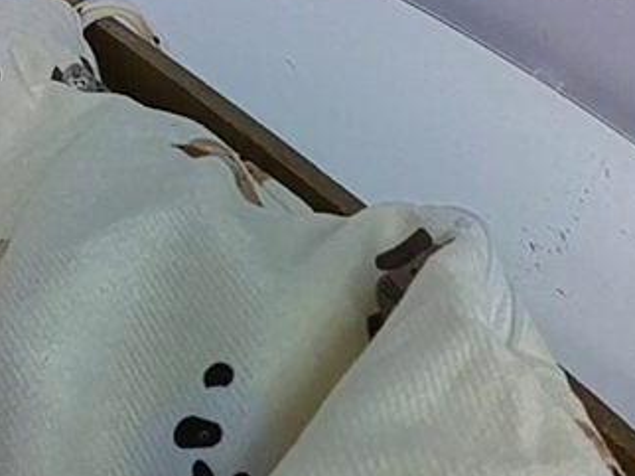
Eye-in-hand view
Give the depth of the spot at pixel (x=527, y=139) relative to the camera. (Unit: mm)

458 millimetres.

Check which of the spot at pixel (x=156, y=403) and the spot at pixel (x=529, y=52) is farther from the camera.

The spot at pixel (x=529, y=52).

What's the camera depth reading for the spot at pixel (x=107, y=457), in mm?

108 millimetres.

Tell me the distance from the camera to the spot at pixel (x=229, y=374). (Unit: mm)

118 millimetres.

Check whether the distance from the camera to the spot at pixel (x=265, y=378) is below 300 millimetres. Answer yes or no.

Yes.

How much distance separates the camera from the spot at pixel (x=241, y=301), in mm?

129 millimetres.

